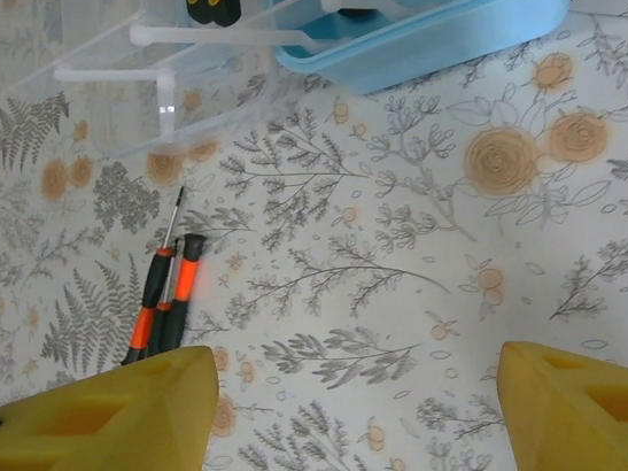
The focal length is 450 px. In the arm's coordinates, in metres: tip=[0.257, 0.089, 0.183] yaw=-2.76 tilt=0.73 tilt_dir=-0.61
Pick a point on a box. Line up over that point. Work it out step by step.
Box: at (441, 17)
Going straight down, the gripper lands at: (493, 301)
Offset right in the picture ≈ -0.003 m
Offset up in the picture ≈ 0.129 m
Picture right, in the arm's axes = (cos(yaw), sin(yaw)) = (cos(-2.76), sin(-2.76)) = (-0.928, -0.372)
Picture up, in the arm's axes = (-sin(yaw), cos(yaw)) = (0.372, -0.928)
Move = offset right × picture right + offset up × picture up = -0.003 × (-0.928, -0.372) + 0.129 × (0.372, -0.928) = (0.051, -0.119) m
Goal = tip + move = (0.257, 0.089) + (0.051, -0.119) = (0.308, -0.030) m
Distance to move = √(0.051² + (-0.119)²) = 0.129 m
Already lined up (within 0.02 m)? 0.129 ≥ 0.02, so no
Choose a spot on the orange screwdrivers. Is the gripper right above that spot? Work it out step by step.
Orange screwdrivers: at (154, 278)
Going straight down, the gripper lands at: (493, 301)
Offset right in the picture ≈ -0.246 m
Offset up in the picture ≈ 0.013 m
Picture right, in the arm's axes = (cos(yaw), sin(yaw)) = (cos(-2.76), sin(-2.76)) = (-0.928, -0.372)
Picture up, in the arm's axes = (-sin(yaw), cos(yaw)) = (0.372, -0.928)
Move = offset right × picture right + offset up × picture up = -0.246 × (-0.928, -0.372) + 0.013 × (0.372, -0.928) = (0.233, 0.079) m
Goal = tip + move = (0.257, 0.089) + (0.233, 0.079) = (0.490, 0.168) m
Distance to move = √(0.233² + 0.079²) = 0.246 m
Lined up (within 0.02 m)? 0.246 ≥ 0.02, so no
